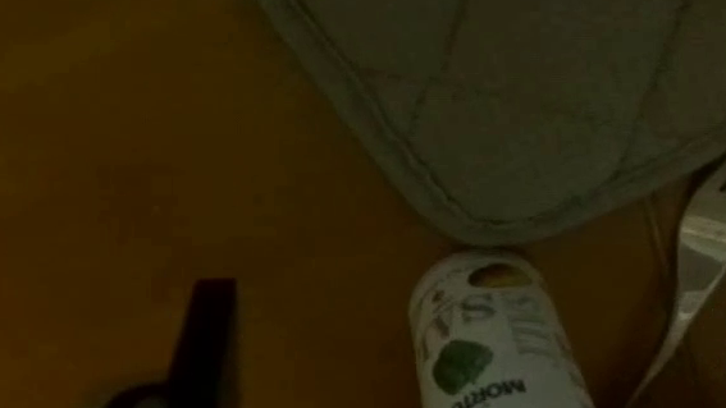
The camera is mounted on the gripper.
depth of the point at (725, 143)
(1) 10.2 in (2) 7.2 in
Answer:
(1) 10.2 in
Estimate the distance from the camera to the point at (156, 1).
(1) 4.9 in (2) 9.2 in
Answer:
(2) 9.2 in
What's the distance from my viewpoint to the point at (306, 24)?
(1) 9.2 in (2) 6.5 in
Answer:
(1) 9.2 in
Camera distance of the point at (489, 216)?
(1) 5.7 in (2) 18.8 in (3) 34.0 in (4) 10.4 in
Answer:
(4) 10.4 in
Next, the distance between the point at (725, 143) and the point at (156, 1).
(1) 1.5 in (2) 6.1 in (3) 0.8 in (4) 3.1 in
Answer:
(2) 6.1 in
